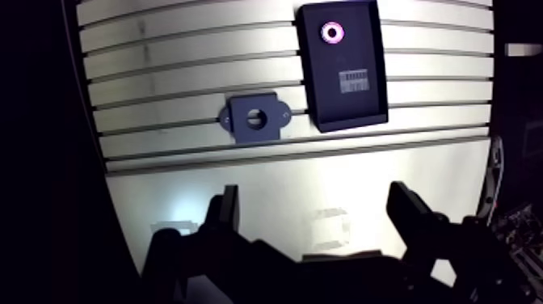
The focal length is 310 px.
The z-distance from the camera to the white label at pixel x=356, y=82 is 19.5 inches.
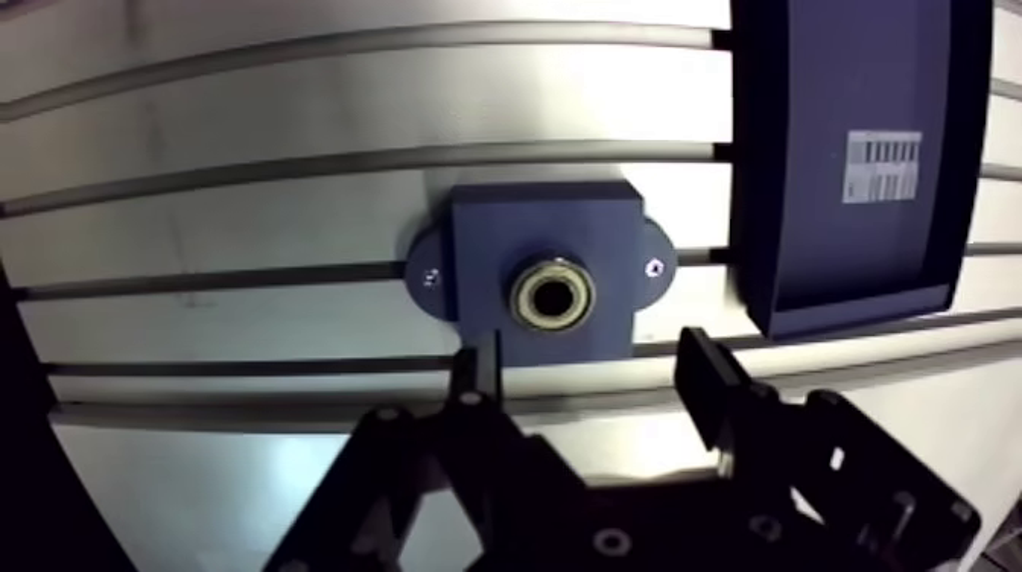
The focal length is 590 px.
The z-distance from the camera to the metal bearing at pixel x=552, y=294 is 9.2 inches.
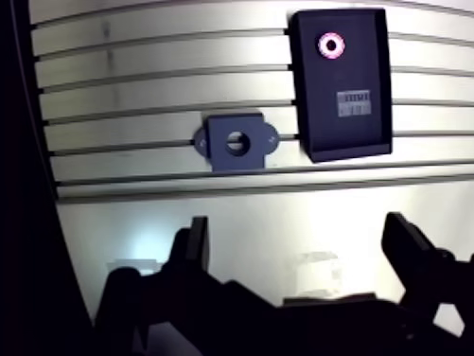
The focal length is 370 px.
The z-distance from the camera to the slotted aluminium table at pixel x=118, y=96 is 19.2 inches.
